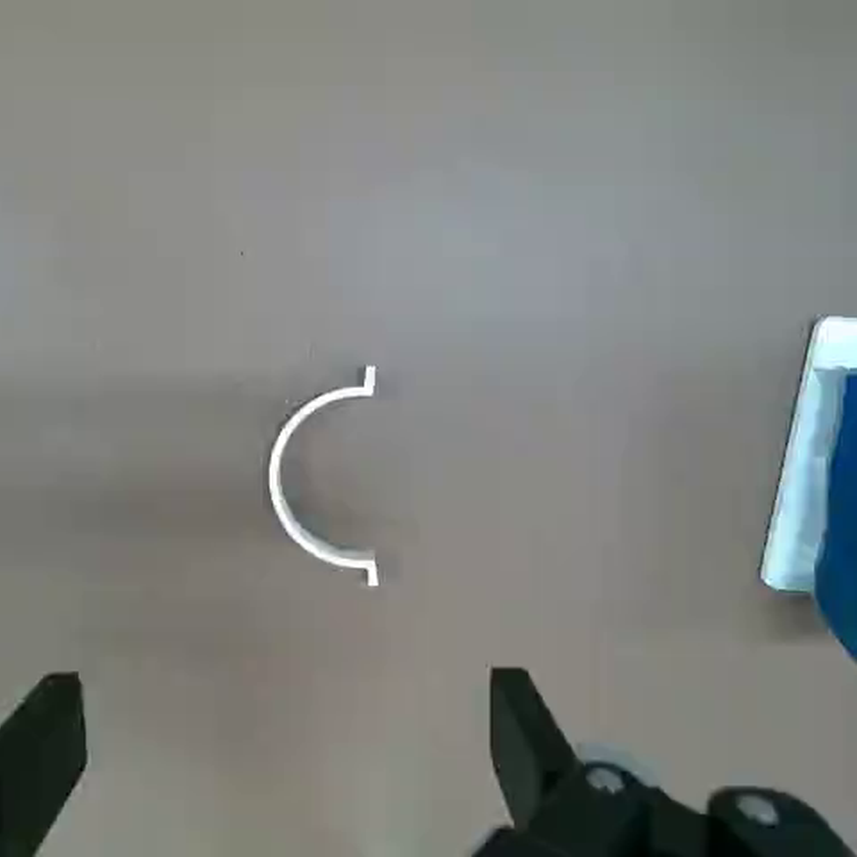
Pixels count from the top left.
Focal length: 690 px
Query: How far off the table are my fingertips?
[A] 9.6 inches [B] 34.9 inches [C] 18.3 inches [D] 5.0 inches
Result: C
